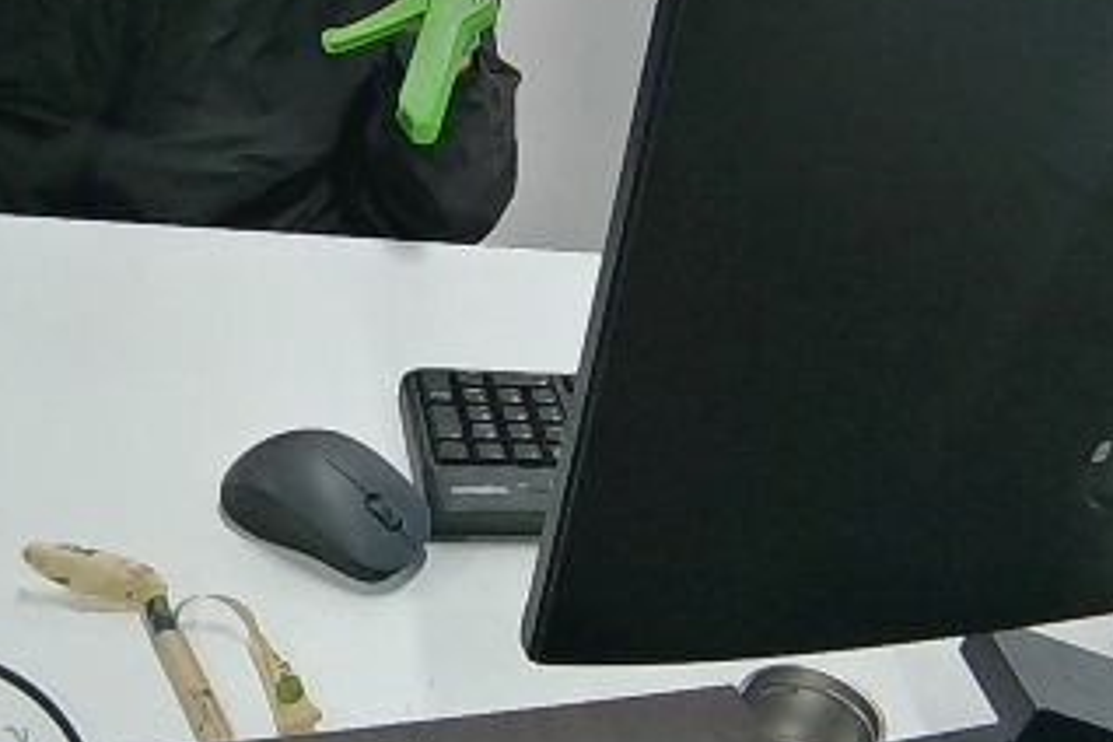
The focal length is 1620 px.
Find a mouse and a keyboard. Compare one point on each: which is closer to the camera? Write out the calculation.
Mouse: at (316, 495), depth ~ 75.6 cm
Keyboard: at (481, 425), depth ~ 84.2 cm
Depths: 75.6 < 84.2
Answer: mouse
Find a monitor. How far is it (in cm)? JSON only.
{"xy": [1079, 120], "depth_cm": 42.7}
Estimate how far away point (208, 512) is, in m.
0.785
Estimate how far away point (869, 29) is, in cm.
39.7
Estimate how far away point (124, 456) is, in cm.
82.1
